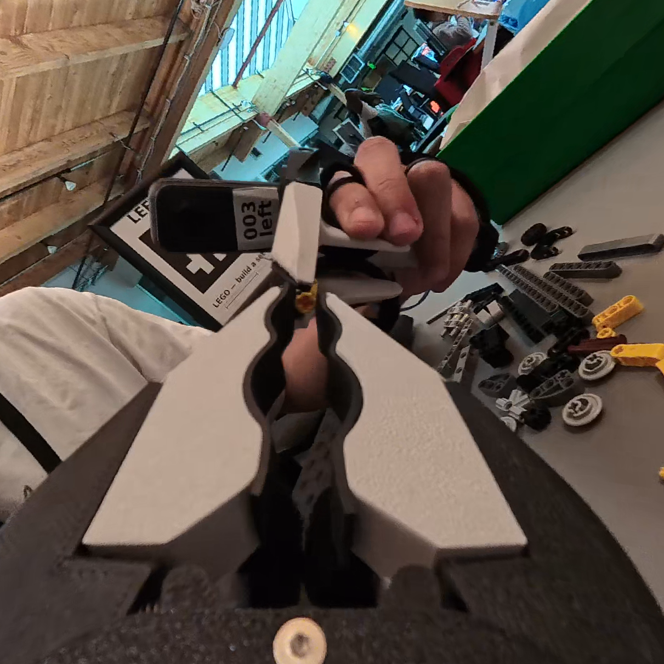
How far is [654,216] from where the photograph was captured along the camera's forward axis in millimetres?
286

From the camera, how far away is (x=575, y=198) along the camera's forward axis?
1.274 feet

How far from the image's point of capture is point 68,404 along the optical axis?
407mm

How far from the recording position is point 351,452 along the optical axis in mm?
79

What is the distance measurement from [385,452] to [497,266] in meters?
0.360

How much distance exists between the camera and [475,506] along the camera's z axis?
0.070 meters

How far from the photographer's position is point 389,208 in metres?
0.188

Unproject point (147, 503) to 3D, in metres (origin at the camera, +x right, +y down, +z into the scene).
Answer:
(-0.030, 0.027, 0.067)

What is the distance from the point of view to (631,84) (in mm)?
383

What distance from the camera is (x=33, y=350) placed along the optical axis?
418 mm

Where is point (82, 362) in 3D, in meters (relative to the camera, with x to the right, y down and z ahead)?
(-0.256, 0.032, 0.434)

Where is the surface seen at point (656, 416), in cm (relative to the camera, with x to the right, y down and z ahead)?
(13.4, 3.6, 19.1)

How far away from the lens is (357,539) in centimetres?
7.1
